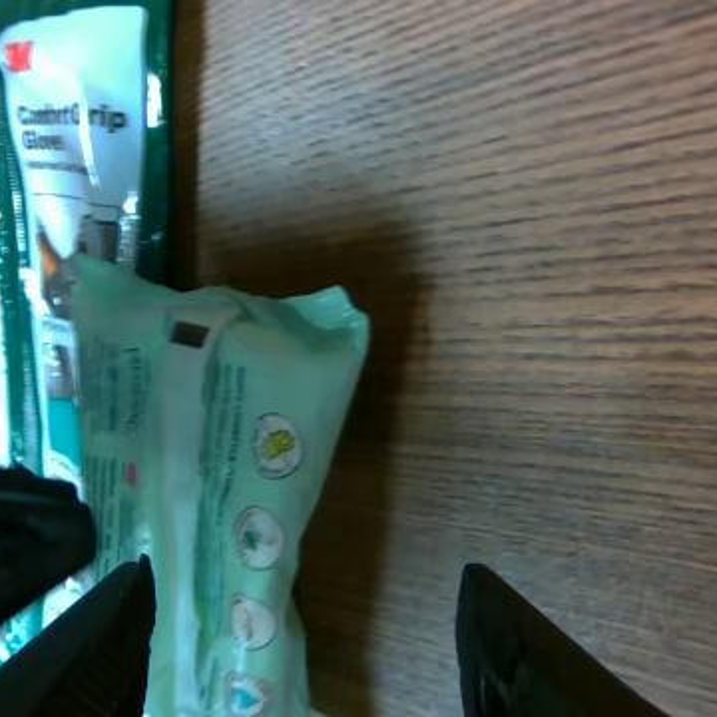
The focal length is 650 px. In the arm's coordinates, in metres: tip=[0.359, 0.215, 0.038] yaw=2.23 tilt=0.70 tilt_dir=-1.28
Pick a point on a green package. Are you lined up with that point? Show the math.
Green package: pixel (220, 369)
Where the gripper would land if lowered straight down: (454, 489)
Error right in the picture ≈ -0.040 m
Error up in the picture ≈ 0.025 m
Picture right, in the arm's axes = (cos(yaw), sin(yaw)) = (cos(2.23), sin(2.23)) = (-0.612, 0.790)
Picture up, in the arm's axes = (-sin(yaw), cos(yaw)) = (-0.790, -0.612)
Move = error right * picture right + error up * picture up = -0.040 * (-0.612, 0.790) + 0.025 * (-0.790, -0.612) = (0.005, -0.047) m
New position = tip + move = (0.359, 0.215) + (0.005, -0.047) = (0.364, 0.168) m
Length of the move = sqrt(0.005^2 + (-0.047)^2) = 0.047 m
Lined up (within 0.02 m)? 0.047 >= 0.02, so no
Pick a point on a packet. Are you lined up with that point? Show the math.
Packet: pixel (46, 68)
Where the gripper would land if lowered straight down: (454, 489)
Error right in the picture ≈ -0.114 m
Error up in the picture ≈ 0.095 m
Picture right, in the arm's axes = (cos(yaw), sin(yaw)) = (cos(2.23), sin(2.23)) = (-0.612, 0.790)
Picture up, in the arm's axes = (-sin(yaw), cos(yaw)) = (-0.790, -0.612)
Move = error right * picture right + error up * picture up = -0.114 * (-0.612, 0.790) + 0.095 * (-0.790, -0.612) = (-0.005, -0.148) m
New position = tip + move = (0.359, 0.215) + (-0.005, -0.148) = (0.354, 0.067) m
Length of the move = sqrt((-0.005)^2 + (-0.148)^2) = 0.148 m
Lined up (within 0.02 m)? 0.148 >= 0.02, so no
